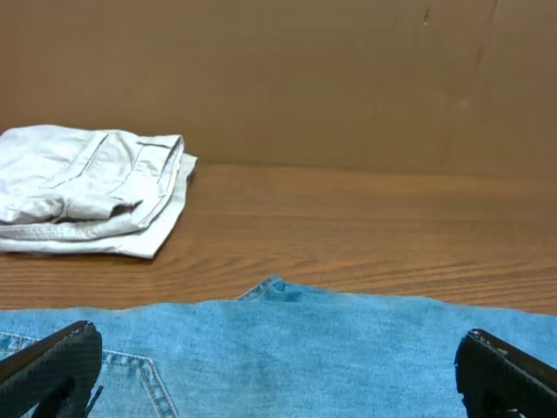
How much do I need to move up or down, in my own frame, to center the gripper on the jeans @ (297, 350) (mm)? down 161
Is the jeans @ (297, 350) leftwards compared to the claw? no
How far are you from the off-white cloth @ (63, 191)? Measure from the fingertips. Answer in mm. 400
Measured only along the gripper's pointing direction, how far away from the fingertips is the jeans @ (297, 350) (mm)? 151
